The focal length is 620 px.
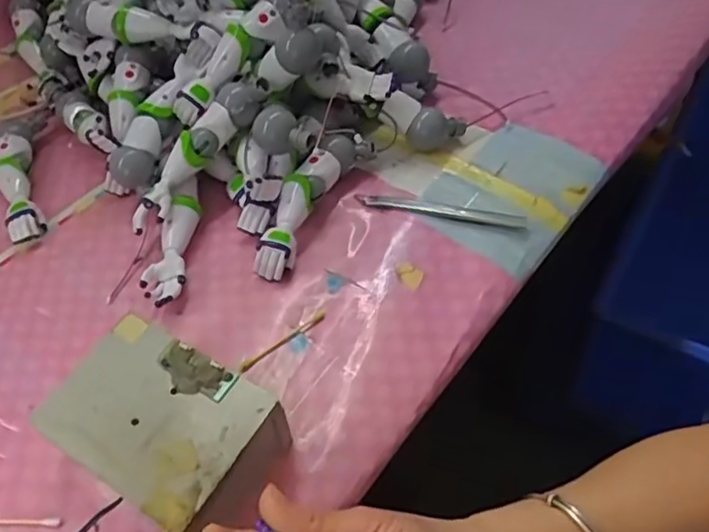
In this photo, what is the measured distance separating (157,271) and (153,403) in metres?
0.14

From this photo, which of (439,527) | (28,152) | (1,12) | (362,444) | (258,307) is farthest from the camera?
(1,12)

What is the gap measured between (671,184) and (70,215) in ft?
3.07

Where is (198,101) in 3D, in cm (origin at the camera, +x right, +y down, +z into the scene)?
(-12.9, -13.6, 50.1)

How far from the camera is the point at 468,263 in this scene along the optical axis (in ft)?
1.58

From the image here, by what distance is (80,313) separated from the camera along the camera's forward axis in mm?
458

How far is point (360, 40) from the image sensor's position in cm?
57.0

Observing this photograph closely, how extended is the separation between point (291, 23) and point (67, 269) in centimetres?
26.8

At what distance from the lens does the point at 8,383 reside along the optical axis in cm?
42.0

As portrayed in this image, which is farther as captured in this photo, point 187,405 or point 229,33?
point 229,33

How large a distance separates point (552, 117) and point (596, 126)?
0.127 feet

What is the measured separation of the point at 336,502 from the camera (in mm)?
374

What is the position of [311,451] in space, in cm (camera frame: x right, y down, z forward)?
(-2.8, 11.8, 39.2)

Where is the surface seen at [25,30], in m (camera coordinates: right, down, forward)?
(-0.356, -0.256, 0.635)

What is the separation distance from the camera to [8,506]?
37.0 centimetres

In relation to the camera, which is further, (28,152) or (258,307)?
(28,152)

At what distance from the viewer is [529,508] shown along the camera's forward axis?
34.2cm

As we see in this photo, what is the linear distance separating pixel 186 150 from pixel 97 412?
226mm

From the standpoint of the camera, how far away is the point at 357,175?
53.0 centimetres

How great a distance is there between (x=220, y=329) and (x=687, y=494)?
304 millimetres

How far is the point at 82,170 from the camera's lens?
1.833ft

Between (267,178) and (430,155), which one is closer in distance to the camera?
(267,178)

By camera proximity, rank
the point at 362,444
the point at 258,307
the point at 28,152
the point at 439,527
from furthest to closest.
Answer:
the point at 28,152 → the point at 258,307 → the point at 362,444 → the point at 439,527
